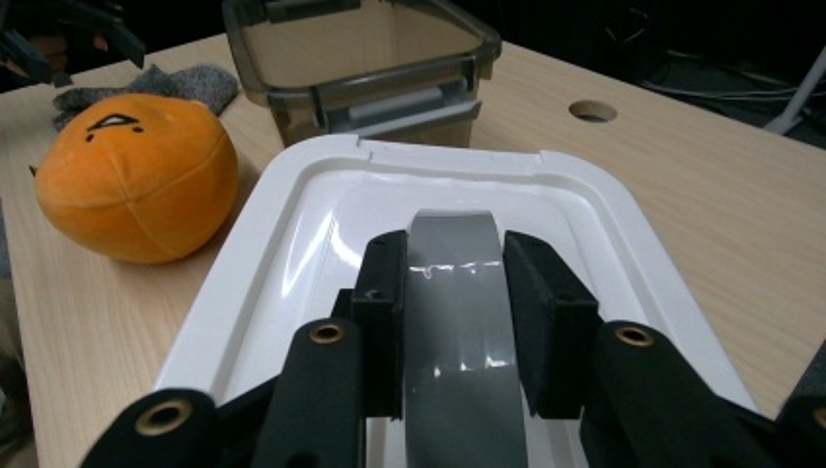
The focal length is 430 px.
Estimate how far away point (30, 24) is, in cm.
39.7
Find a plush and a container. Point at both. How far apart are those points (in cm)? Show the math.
Plush: pixel (135, 180), depth ≈ 24.9 cm
Container: pixel (380, 51), depth ≈ 45.2 cm
Gap across the image ≈ 20.9 cm
Depth gap = 45.2 − 24.9 = 20.3 cm
Total distance = √(gap across the image² + depth gap²) = √(20.9² + 20.3²) = 29.1 cm
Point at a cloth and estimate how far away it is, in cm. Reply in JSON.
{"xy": [205, 82], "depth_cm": 48.9}
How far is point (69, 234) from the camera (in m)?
0.262
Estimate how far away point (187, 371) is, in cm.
9.6
